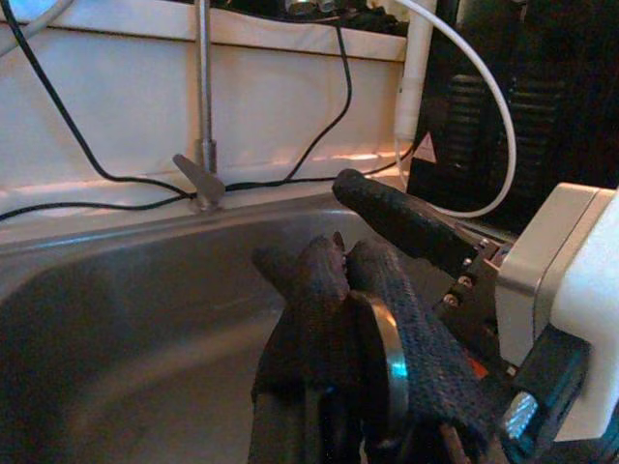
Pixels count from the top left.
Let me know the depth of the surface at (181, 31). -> Around 434 mm
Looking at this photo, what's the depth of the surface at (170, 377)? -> Around 463 mm
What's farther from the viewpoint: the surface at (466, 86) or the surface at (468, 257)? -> The surface at (466, 86)
